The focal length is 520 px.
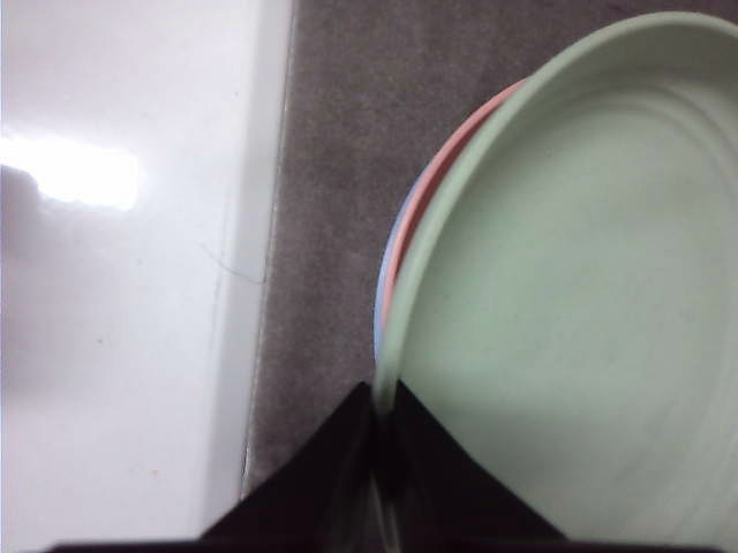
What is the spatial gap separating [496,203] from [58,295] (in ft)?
0.51

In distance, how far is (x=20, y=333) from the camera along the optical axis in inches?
7.21

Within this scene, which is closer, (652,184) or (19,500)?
(652,184)

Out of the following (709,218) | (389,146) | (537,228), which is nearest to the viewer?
(537,228)

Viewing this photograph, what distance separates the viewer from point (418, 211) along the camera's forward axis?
13.8cm

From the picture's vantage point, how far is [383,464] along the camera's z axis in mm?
108

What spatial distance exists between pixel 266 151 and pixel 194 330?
0.07 metres

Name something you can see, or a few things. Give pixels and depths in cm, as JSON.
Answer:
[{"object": "green plate", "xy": [588, 300], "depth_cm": 15.6}]

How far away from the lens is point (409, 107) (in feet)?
0.73

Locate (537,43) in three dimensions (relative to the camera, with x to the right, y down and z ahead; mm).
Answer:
(73, -106, 239)

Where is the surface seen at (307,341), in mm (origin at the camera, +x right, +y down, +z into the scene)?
(-28, 27, 205)

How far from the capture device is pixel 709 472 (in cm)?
18.9

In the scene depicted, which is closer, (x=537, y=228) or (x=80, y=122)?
(x=537, y=228)

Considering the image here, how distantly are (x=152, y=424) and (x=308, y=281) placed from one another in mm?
77

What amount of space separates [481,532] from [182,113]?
186 millimetres

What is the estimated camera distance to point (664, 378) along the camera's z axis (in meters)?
0.18

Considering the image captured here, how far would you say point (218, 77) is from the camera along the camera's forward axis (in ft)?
0.67

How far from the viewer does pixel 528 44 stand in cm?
23.8
